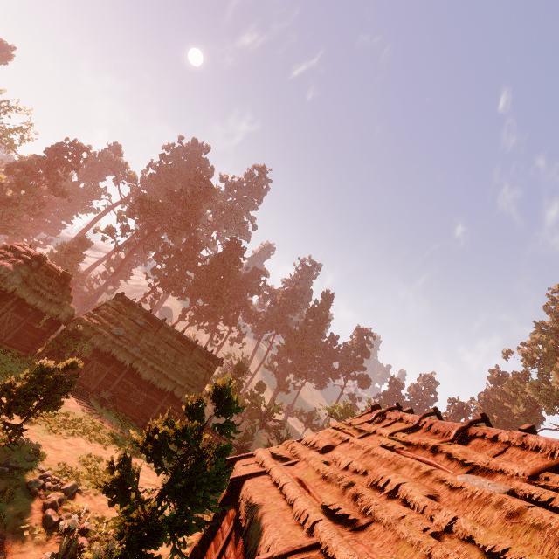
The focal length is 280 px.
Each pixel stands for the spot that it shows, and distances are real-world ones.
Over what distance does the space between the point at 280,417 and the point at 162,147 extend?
76.8 metres

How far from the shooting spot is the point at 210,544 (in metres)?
8.61

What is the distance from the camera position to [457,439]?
7414 millimetres

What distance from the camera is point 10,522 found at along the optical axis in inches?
339

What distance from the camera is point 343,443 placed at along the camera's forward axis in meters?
9.18

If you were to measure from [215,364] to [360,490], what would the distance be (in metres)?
24.4

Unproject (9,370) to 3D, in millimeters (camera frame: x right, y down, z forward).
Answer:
(-16714, 5643, 17281)

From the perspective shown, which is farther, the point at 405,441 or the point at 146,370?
the point at 146,370

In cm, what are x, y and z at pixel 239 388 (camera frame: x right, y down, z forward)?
(-538, 1472, 3784)

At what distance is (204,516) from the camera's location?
13.9 m

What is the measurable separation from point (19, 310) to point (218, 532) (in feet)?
71.1

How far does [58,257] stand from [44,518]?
1845 inches

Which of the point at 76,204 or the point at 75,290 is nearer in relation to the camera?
the point at 75,290

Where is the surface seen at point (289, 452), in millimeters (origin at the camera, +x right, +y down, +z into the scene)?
(350, 6003, 9727)

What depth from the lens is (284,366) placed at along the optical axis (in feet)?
210

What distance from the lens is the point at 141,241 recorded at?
167ft

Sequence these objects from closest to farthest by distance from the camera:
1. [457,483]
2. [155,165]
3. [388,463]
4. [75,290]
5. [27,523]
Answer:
[457,483]
[388,463]
[27,523]
[75,290]
[155,165]

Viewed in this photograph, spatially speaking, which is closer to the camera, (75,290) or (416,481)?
(416,481)

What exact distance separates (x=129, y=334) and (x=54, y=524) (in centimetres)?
1789

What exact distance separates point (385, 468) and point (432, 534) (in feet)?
7.26

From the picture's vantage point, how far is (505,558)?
3.68m

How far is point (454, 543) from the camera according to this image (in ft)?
13.5

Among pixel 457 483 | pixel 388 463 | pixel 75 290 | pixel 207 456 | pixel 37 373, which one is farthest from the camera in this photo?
pixel 75 290
